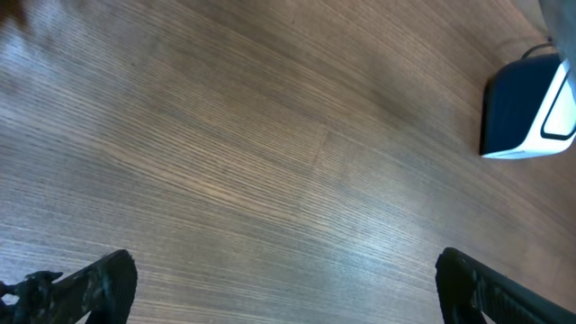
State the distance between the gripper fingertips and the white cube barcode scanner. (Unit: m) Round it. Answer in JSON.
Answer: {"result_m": 0.35}
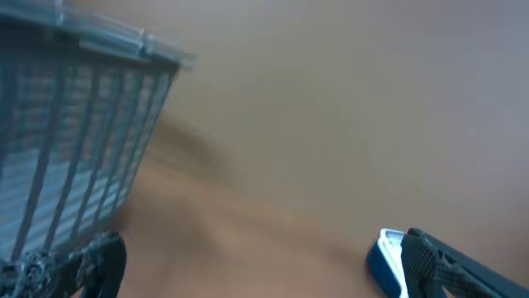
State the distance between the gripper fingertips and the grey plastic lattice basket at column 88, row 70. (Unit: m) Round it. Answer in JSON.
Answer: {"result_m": 0.20}
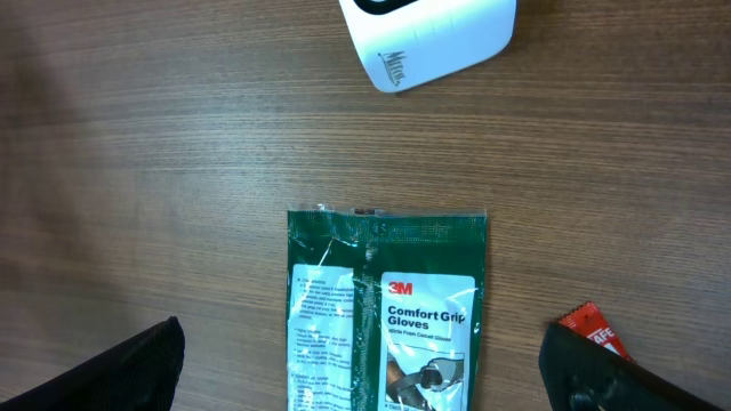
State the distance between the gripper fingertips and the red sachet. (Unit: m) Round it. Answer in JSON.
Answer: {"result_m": 0.19}
